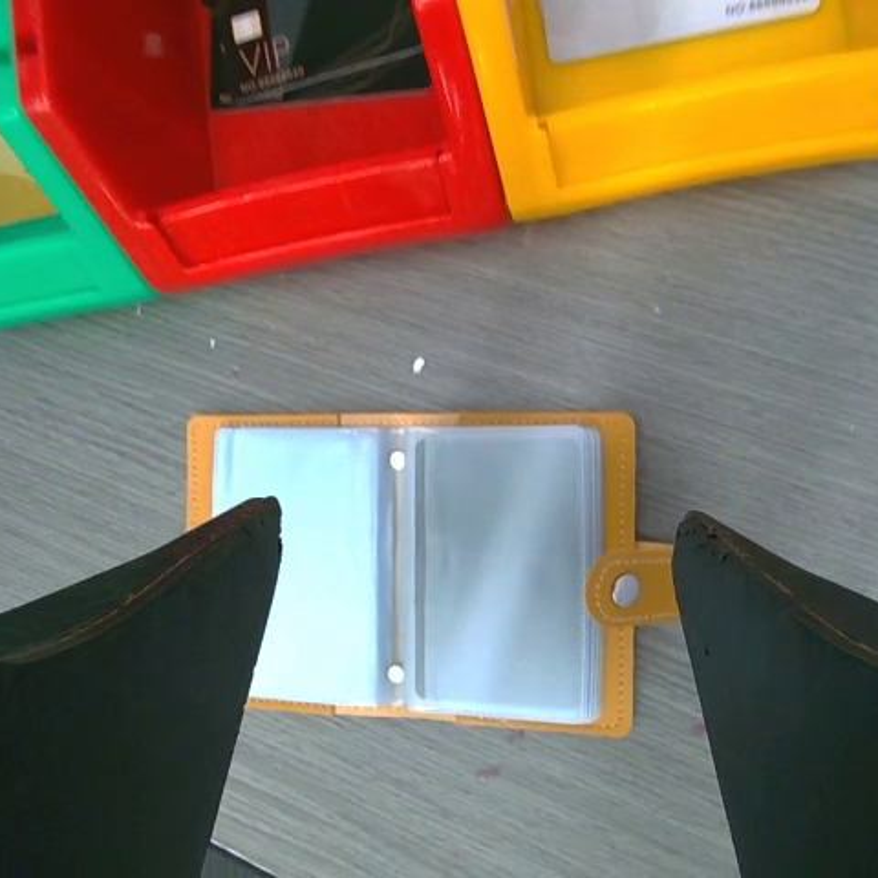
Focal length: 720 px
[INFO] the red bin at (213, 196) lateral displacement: left 3.1 inches
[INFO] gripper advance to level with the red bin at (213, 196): 4.4 inches
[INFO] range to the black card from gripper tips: 8.0 inches
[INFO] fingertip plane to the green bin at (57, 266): 4.3 inches
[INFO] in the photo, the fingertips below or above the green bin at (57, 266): below
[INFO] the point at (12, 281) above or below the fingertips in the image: above
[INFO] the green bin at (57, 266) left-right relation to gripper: left
